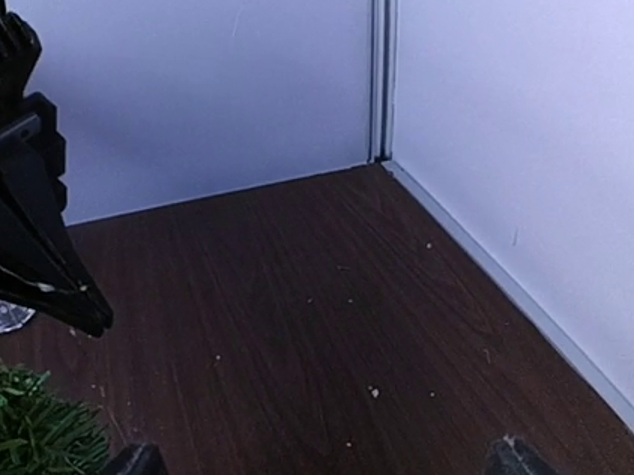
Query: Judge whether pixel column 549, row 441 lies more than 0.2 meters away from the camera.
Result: Yep.
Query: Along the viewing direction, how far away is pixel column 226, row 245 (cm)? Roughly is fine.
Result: It's 58 centimeters away.
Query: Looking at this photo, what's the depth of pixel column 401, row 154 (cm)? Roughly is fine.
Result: About 74 centimeters from the camera.
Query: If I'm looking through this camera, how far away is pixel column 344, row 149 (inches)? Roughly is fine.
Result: That's 30 inches.
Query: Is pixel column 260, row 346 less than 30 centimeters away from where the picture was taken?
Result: Nope.
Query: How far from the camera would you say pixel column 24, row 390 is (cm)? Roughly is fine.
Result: Looks like 15 centimeters.
